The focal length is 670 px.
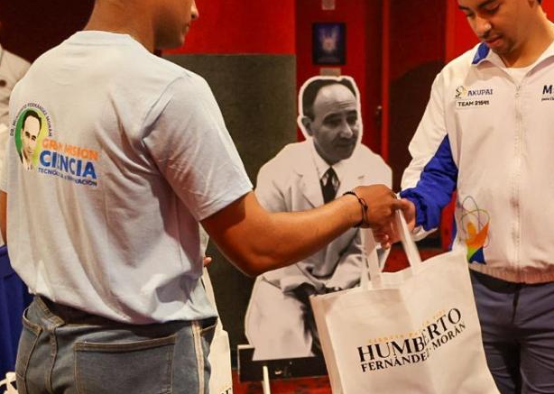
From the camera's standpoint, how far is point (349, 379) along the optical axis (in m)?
1.36

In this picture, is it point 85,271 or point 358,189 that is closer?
point 85,271

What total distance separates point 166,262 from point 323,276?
2.04 m

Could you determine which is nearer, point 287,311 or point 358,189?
point 358,189

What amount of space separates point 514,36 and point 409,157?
3975 millimetres

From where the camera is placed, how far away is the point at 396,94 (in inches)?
216

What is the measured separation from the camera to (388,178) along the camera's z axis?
2.96 m

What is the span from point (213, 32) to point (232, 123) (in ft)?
1.34

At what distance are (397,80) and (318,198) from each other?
279cm

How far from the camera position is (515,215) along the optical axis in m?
1.49

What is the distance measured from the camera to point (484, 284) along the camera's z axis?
1593 mm

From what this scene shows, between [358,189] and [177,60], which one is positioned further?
[177,60]

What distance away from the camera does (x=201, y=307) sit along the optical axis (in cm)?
115

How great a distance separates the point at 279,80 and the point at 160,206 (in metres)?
2.06

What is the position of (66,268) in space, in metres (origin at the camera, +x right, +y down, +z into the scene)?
(-0.32, 0.11, 1.08)

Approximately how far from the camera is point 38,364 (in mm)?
1142

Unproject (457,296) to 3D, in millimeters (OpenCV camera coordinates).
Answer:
(386, 213, 1407)

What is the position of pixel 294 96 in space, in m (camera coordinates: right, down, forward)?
(0.08, -0.47, 3.12)

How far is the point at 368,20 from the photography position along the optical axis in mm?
5513

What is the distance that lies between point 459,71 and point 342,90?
1.35 metres

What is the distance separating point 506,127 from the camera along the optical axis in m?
1.50

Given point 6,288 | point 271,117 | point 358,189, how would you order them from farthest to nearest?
1. point 271,117
2. point 6,288
3. point 358,189

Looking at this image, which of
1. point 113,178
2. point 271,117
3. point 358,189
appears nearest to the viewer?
point 113,178
